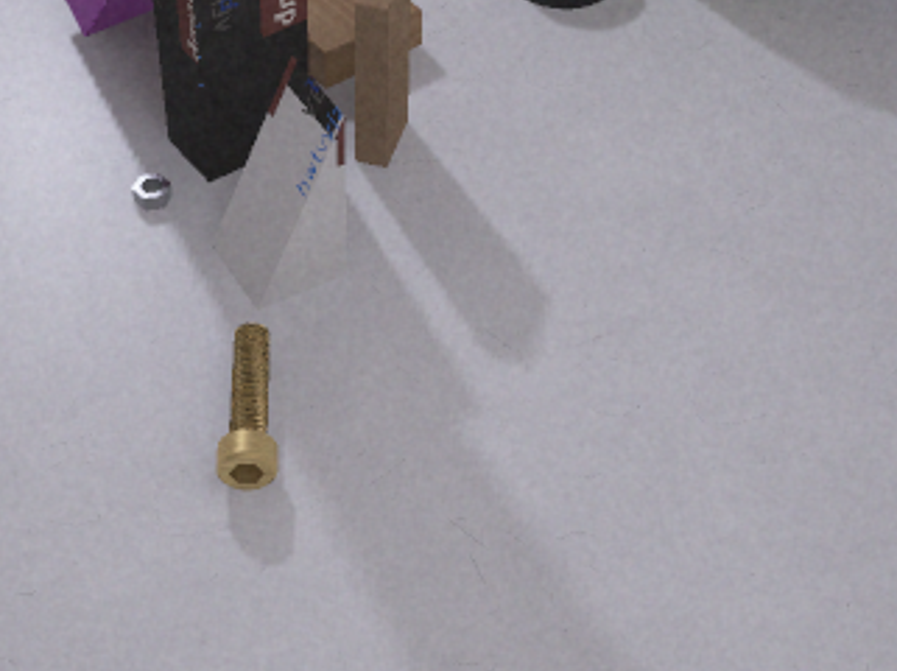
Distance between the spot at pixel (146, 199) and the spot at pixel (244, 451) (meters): 0.176 m
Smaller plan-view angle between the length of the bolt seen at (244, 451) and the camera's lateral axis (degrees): 87°
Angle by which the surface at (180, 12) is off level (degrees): 90°
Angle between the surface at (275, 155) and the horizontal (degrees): 64°
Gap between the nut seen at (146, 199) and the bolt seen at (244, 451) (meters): 0.101 m
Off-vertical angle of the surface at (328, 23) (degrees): 90°
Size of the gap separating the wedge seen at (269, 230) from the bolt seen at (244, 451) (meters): 0.026 m
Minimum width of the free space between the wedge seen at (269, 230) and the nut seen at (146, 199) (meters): 0.035 m
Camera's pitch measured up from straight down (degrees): 42°
